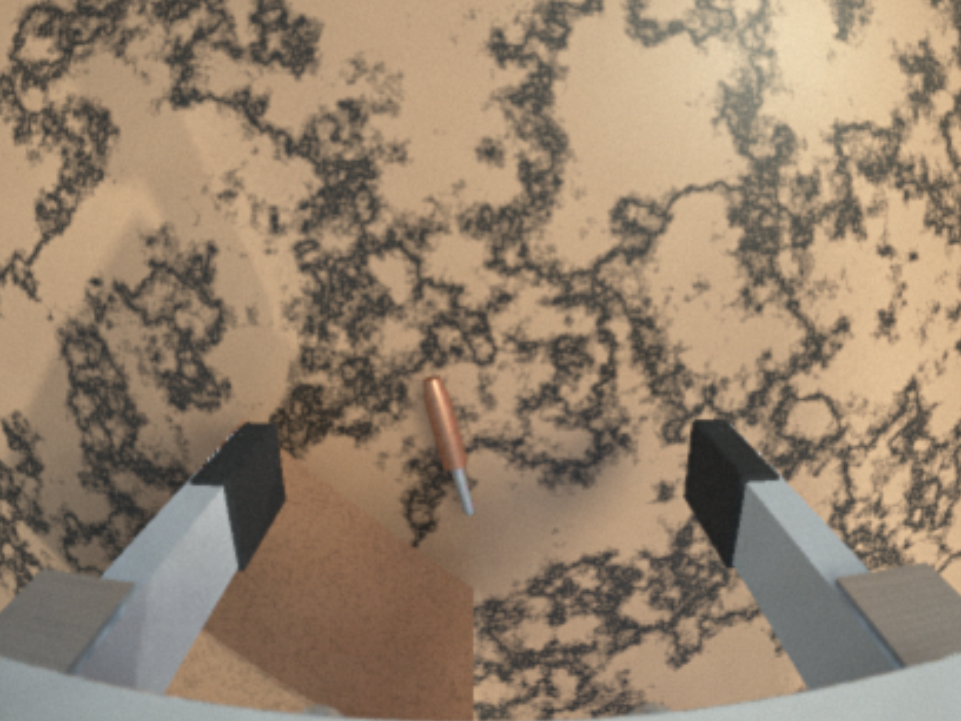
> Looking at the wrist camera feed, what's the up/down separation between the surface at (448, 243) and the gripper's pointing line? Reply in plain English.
Move 0.053 meters up.
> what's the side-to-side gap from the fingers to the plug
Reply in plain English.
0.011 meters to the left, more or less.
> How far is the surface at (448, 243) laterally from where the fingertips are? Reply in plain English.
Roughly 0.010 meters to the left.
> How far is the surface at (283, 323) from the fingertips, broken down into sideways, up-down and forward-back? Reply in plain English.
Move 0.061 meters to the left, 0.030 meters up and 0.035 meters forward.
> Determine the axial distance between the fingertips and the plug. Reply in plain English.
I'd say 0.028 meters.
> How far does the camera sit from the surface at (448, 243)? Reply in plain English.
That's 0.185 meters.
